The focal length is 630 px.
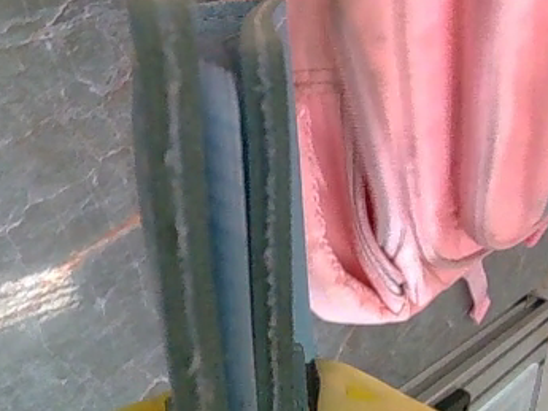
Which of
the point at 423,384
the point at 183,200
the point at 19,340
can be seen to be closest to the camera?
the point at 183,200

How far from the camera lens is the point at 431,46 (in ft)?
0.798

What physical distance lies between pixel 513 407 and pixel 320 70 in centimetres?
59.7

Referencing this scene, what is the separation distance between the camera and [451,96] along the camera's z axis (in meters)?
0.262

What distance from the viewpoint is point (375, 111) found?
0.775 feet

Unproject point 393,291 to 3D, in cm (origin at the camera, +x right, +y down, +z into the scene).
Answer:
(5.4, 3.9, 29.2)

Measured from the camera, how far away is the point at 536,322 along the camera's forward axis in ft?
2.303

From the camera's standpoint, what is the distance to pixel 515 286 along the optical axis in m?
0.635

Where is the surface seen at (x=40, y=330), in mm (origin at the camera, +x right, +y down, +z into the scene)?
(-90, 49, 239)

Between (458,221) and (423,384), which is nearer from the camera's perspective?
(458,221)

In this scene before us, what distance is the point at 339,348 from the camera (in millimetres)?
407

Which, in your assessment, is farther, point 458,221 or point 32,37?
point 458,221

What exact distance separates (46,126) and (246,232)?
174mm

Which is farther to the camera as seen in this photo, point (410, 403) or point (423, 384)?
point (423, 384)

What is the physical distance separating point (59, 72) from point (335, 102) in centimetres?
10.4

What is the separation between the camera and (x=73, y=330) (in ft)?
0.822

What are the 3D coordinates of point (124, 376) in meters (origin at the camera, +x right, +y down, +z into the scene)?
(-0.066, 0.076, 0.278)

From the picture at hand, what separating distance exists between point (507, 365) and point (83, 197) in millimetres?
561

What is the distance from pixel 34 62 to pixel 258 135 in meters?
0.170

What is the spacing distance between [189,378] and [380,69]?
187 mm

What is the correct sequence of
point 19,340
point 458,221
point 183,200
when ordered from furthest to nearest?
point 458,221
point 19,340
point 183,200

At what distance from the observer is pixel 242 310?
0.210ft

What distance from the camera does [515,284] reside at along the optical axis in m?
0.633
